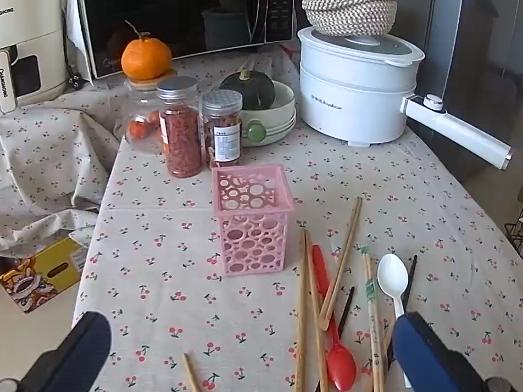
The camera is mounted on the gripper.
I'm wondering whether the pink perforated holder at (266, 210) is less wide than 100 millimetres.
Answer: Yes
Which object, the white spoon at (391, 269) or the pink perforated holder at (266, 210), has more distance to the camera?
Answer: The white spoon
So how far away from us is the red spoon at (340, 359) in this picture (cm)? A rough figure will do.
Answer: 28 centimetres
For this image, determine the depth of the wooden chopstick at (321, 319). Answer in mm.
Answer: 319 millimetres
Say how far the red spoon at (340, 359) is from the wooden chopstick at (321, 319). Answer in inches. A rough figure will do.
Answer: 2 inches
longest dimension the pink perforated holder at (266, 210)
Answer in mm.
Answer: 119 millimetres
